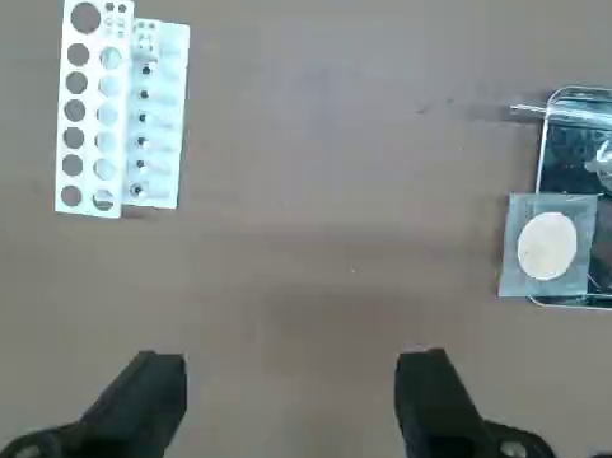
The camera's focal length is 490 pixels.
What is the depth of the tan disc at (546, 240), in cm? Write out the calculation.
Real size ≈ 8.4 cm
Opposite edges: (544, 280), (549, 212)
Size in the image = √((549 − 544)² + (280 − 212)²) = 68 px
Distance = focal length × real size / size in the image = 490 × 8.4 / 68 = 60.5 cm
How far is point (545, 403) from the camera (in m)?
0.636
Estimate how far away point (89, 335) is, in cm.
63.5
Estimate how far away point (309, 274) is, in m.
0.619
